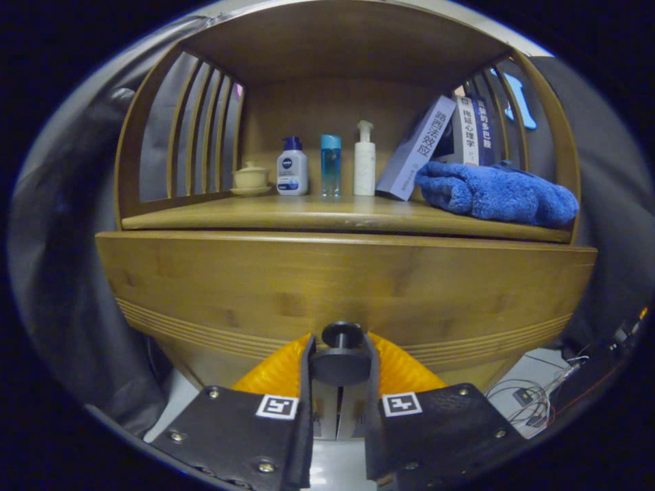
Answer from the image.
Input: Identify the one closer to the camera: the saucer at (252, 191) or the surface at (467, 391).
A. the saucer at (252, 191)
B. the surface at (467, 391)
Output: B
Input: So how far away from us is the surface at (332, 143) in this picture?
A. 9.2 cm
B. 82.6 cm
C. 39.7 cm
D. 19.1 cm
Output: C
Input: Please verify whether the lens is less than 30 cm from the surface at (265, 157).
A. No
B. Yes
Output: A
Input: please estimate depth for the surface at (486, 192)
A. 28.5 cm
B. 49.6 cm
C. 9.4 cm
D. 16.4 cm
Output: D
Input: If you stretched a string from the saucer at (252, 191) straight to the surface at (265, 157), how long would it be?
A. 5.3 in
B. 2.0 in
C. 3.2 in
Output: A
